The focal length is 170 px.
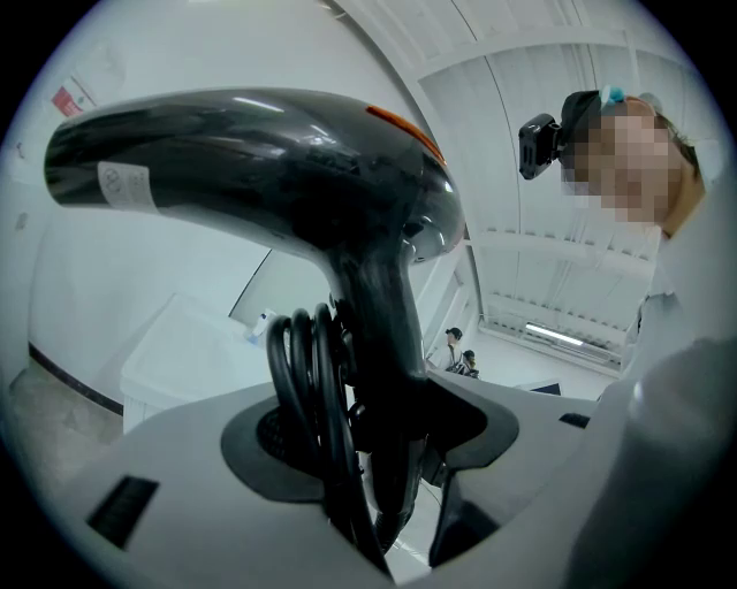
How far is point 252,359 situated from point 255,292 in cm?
36.5

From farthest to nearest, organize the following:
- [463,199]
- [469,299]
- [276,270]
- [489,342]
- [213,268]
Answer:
1. [489,342]
2. [469,299]
3. [463,199]
4. [276,270]
5. [213,268]

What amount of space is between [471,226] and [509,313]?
2.589 m

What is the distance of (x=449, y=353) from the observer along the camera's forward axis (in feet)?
6.478

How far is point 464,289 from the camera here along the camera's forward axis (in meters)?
2.777

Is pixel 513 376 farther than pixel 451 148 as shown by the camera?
Yes

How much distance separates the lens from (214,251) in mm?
567

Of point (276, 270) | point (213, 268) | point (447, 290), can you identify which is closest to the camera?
point (213, 268)

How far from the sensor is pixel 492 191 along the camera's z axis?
144.1cm

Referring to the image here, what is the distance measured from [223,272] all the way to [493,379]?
4.904m

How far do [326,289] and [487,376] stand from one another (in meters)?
4.310

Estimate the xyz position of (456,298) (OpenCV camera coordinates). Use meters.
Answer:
(1.477, 0.107, 2.746)

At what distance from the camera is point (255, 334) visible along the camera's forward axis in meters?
0.665

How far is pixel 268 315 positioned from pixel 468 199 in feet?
6.818

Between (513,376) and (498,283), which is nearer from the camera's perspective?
(498,283)

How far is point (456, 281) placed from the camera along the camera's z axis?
272.6cm

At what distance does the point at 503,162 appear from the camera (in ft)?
3.641

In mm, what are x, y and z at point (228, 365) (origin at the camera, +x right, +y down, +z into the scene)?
(-588, 308, 587)

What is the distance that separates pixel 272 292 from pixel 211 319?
0.368 metres

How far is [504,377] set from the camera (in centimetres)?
318.7

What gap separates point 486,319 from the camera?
3.842 metres

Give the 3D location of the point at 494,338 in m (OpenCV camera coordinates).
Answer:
(3.165, 1.175, 3.756)

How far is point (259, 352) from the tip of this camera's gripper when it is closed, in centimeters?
78.2

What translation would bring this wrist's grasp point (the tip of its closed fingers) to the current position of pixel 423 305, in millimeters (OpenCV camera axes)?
(621, 99, 1842)

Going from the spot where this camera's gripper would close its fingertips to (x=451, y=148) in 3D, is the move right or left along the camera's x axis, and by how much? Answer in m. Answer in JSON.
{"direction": "right", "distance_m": 0.742}

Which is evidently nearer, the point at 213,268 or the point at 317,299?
the point at 213,268

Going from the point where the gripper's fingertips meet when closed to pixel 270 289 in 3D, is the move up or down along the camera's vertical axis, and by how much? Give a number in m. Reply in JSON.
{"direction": "up", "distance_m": 0.069}
